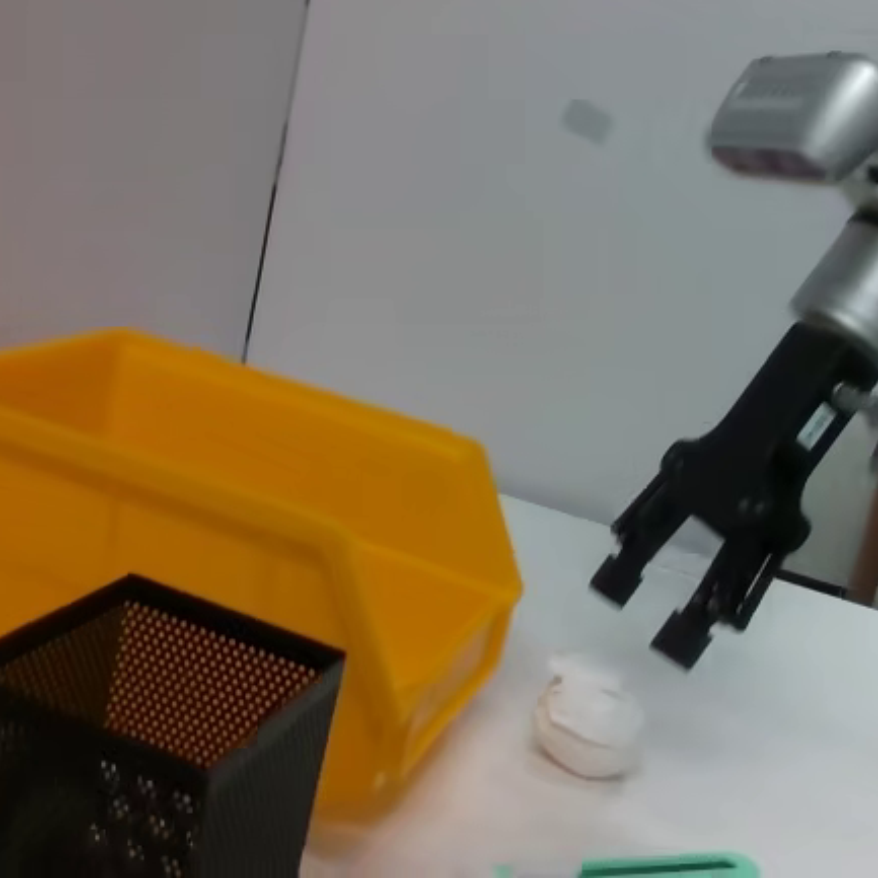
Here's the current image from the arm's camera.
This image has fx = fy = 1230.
[request] What's the distance from my viewpoint to the ball in mm? Leave out the unit.
[reply] 530
[request] the ball how wide
Measure in mm. Leave out the unit.
[reply] 45
